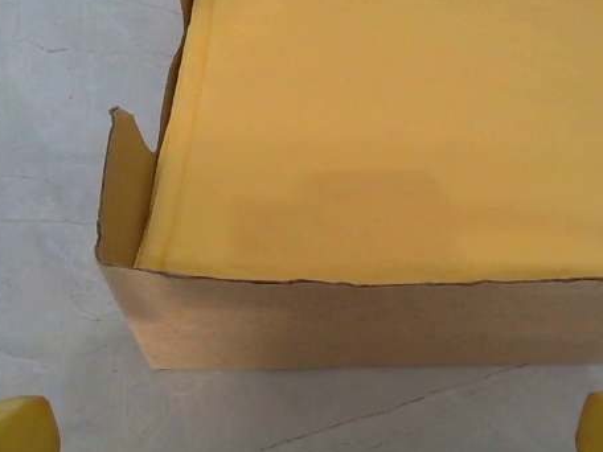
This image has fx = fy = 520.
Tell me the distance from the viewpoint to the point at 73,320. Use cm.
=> Roughly 16.6 centimetres from the viewpoint.
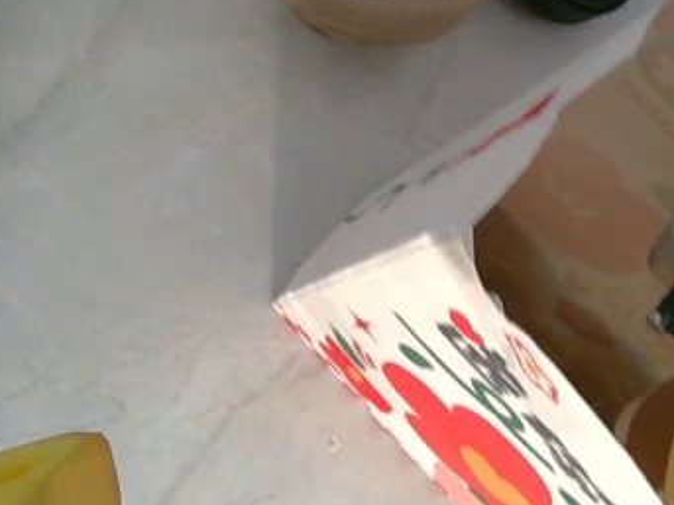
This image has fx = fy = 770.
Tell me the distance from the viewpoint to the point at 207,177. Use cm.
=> Roughly 40.7 centimetres from the viewpoint.
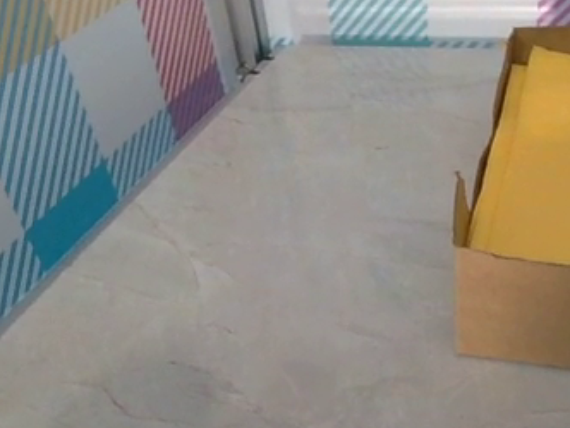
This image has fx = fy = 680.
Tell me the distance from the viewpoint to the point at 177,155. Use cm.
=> Roughly 45.8 centimetres from the viewpoint.
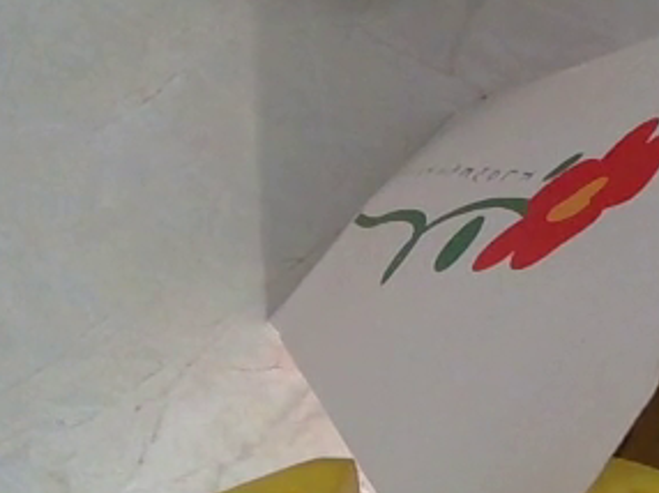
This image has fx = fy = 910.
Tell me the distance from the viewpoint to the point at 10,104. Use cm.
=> Roughly 32.9 centimetres from the viewpoint.
